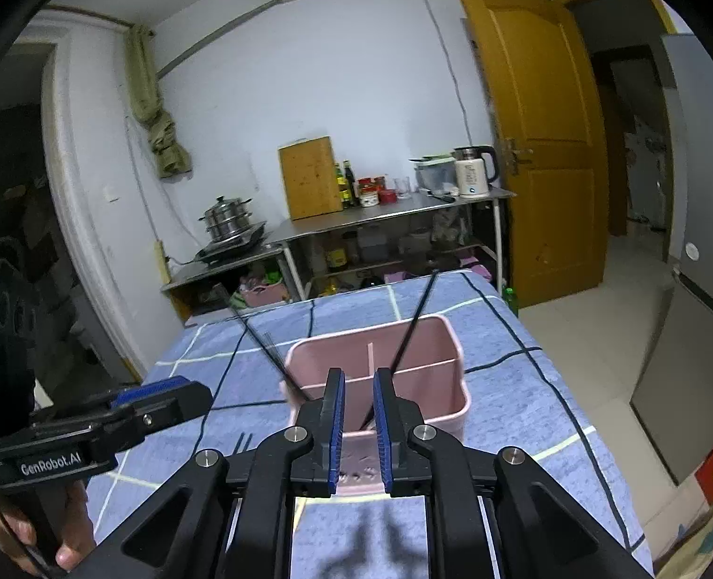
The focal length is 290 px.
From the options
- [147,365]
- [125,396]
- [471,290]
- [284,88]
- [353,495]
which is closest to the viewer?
[125,396]

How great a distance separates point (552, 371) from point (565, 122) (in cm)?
153.8

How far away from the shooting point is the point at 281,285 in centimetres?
135.2

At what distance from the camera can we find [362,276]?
1.730 m

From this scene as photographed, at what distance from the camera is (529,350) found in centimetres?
34.7

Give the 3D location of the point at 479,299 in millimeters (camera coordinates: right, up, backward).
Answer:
(221, -16, -490)

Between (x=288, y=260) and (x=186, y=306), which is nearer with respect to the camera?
(x=288, y=260)

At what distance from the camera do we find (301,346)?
0.272m

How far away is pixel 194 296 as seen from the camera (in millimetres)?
1484

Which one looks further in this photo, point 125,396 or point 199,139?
point 199,139

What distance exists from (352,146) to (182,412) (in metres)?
1.633

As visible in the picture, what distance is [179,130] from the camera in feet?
4.493

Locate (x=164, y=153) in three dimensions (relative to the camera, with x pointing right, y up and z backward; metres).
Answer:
(-1.152, 0.843, -1.320)

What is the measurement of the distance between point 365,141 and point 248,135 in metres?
0.687

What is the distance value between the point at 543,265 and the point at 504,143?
2.384 ft

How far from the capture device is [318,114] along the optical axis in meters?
1.419

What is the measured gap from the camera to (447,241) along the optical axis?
5.056ft
